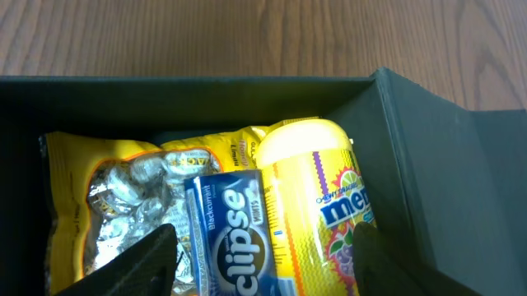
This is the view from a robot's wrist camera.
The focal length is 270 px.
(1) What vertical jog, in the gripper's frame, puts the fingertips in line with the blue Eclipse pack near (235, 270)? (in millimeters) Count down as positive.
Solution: 36
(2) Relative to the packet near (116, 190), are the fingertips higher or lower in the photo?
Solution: Lower
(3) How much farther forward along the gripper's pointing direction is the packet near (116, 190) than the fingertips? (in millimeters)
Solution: 46
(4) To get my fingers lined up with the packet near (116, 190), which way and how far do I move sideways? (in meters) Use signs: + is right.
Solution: -0.077
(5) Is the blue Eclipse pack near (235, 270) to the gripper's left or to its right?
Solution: left
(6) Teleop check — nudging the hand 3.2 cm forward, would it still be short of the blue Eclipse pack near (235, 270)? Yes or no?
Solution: No
